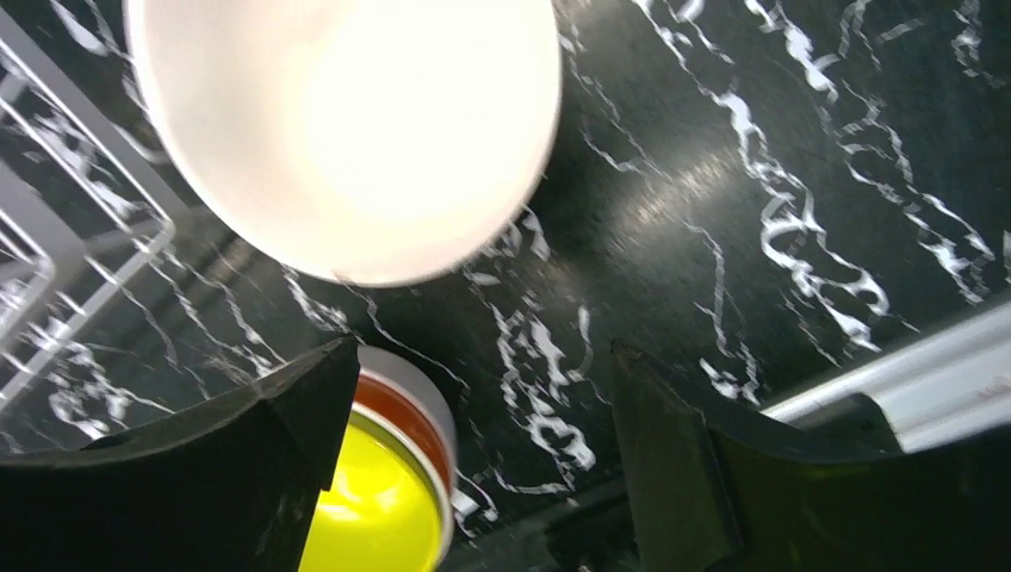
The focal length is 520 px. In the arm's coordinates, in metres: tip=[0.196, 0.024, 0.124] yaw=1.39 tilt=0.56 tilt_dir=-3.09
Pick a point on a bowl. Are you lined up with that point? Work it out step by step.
Bowl: at (352, 113)
Going straight down, the gripper lands at: (520, 252)
Gap right in the image ≈ -0.055 m
Gap up in the image ≈ 0.066 m
Image right, in the arm's axes = (cos(yaw), sin(yaw)) = (cos(1.39), sin(1.39)) = (0.180, 0.984)
Image up, in the arm's axes = (-sin(yaw), cos(yaw)) = (-0.984, 0.180)
Move = gap right × image right + gap up × image up = -0.055 × (0.180, 0.984) + 0.066 × (-0.984, 0.180) = (-0.075, -0.042) m
New position = tip + move = (0.196, 0.024) + (-0.075, -0.042) = (0.121, -0.018) m
Length of the move = √((-0.075)² + (-0.042)²) = 0.086 m
Lined up (within 0.02 m)? 0.086 ≥ 0.02, so no
